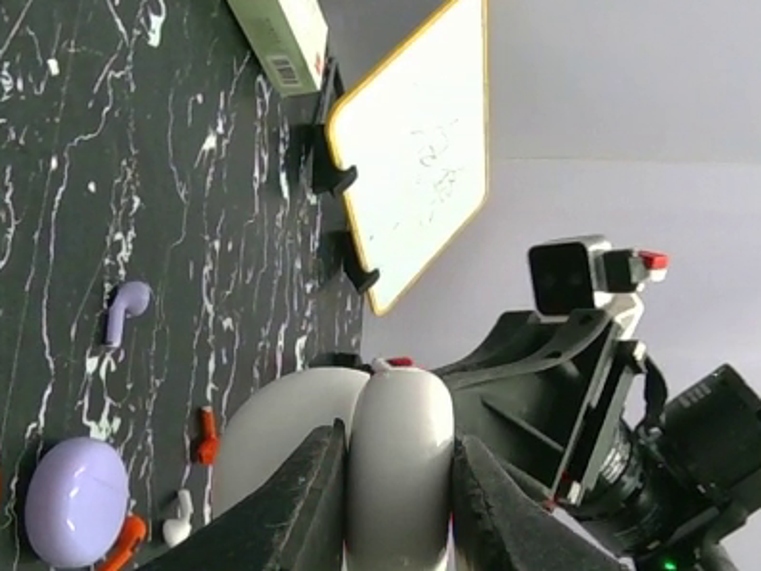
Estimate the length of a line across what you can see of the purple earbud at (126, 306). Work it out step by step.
Physical span: about 3.0 cm
Edge pixels: (105, 339), (142, 283)
Apparent span = sqrt((142 - 105)^2 + (339 - 283)^2) = 67 px
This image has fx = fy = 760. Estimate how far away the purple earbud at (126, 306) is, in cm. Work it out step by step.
Distance from the camera = focal length * physical span / apparent span = 760 * 3.0 / 67 = 34.0 cm
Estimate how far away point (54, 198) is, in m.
0.286
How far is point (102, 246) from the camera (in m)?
0.320
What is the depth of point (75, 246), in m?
0.300
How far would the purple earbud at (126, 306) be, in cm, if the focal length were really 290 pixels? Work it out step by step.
Distance from the camera = focal length * physical span / apparent span = 290 * 3.0 / 67 = 13.0 cm
